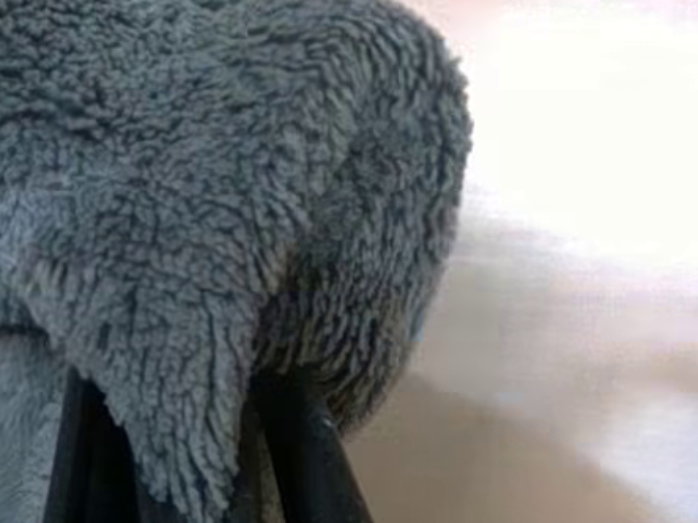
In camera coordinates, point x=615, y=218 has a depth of 199 millimeters.
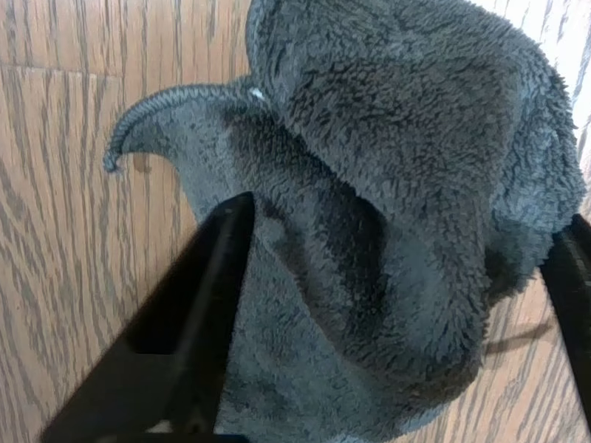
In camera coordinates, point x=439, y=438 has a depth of 213 millimeters.
